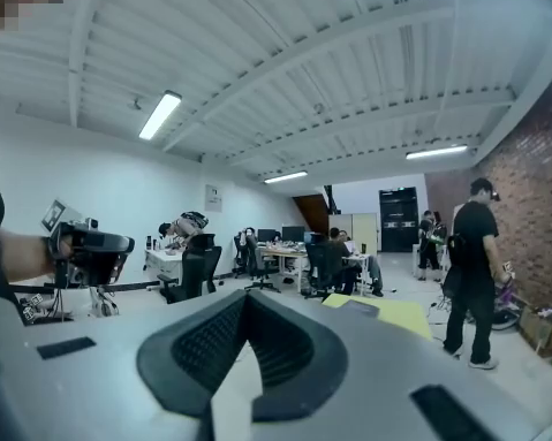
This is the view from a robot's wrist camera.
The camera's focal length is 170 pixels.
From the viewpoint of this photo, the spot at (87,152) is 1.76 meters away.
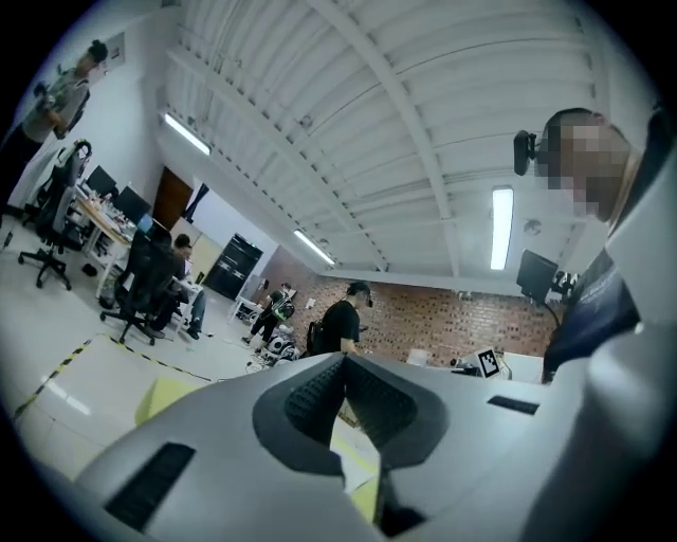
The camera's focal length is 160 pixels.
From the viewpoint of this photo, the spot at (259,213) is 3.42 meters away.
